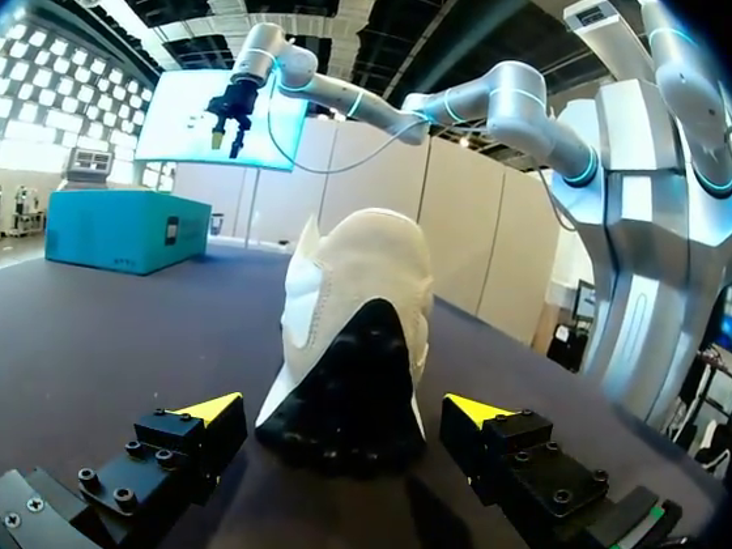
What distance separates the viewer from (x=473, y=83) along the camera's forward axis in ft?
1.61

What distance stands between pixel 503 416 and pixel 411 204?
2.30m

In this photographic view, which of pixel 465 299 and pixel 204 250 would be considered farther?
pixel 465 299

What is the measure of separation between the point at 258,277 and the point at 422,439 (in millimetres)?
469

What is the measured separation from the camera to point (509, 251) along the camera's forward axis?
2415mm

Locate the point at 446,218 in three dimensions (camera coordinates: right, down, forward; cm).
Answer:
(69.9, -48.5, 230.2)

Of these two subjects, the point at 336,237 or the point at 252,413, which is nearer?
the point at 336,237

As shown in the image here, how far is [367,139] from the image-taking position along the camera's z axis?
2187mm

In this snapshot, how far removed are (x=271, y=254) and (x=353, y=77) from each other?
579.4 centimetres

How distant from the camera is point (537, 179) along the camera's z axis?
2.32 m

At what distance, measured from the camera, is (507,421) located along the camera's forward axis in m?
0.07

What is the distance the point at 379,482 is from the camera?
4.18 inches

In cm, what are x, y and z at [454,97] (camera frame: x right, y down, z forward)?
(22.6, -44.3, 56.2)

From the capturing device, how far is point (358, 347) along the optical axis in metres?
0.10

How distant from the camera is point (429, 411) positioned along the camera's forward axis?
180 millimetres

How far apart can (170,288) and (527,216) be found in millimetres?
2847

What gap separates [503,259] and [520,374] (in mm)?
2447

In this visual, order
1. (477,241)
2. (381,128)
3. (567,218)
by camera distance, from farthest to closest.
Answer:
(477,241)
(381,128)
(567,218)

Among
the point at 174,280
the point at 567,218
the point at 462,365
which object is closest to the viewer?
the point at 462,365

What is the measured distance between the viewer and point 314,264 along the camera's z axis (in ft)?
0.38

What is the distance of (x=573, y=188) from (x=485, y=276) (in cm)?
201.1

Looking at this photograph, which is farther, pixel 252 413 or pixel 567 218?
pixel 567 218

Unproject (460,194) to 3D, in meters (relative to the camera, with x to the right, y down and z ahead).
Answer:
(0.841, -0.715, 2.279)
